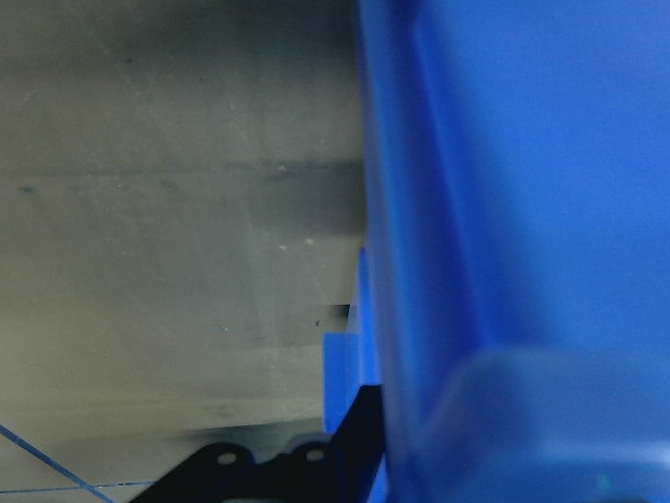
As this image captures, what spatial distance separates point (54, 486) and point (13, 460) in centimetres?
9.2

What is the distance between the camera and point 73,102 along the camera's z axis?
7.63 inches

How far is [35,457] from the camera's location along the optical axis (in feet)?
1.540

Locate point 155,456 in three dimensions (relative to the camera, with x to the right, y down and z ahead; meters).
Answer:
(-0.181, 0.207, 0.502)

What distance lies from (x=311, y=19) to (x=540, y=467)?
0.158 m

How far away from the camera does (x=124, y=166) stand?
21.9cm

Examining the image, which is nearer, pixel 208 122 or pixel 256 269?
pixel 208 122

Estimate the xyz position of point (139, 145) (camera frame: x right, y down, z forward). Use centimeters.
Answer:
(-8.3, -4.5, 21.2)

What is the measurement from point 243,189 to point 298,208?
29 millimetres

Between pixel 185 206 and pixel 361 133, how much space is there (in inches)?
3.62

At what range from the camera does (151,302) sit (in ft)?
0.978

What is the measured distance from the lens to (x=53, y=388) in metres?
0.370

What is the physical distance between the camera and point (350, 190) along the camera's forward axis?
244 millimetres

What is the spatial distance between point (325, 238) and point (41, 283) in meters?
0.159

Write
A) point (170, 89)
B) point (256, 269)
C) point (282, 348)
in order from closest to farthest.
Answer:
point (170, 89) → point (256, 269) → point (282, 348)

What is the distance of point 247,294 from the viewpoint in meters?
0.302

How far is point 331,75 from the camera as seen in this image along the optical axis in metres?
0.196

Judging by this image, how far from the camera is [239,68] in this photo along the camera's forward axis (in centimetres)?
19.0

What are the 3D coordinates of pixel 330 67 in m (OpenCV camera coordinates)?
(-0.002, -0.071, 0.193)

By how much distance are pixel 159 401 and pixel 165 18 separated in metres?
0.319

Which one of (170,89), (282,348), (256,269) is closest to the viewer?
(170,89)

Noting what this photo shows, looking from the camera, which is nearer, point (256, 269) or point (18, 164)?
point (18, 164)

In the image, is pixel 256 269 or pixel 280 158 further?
pixel 256 269
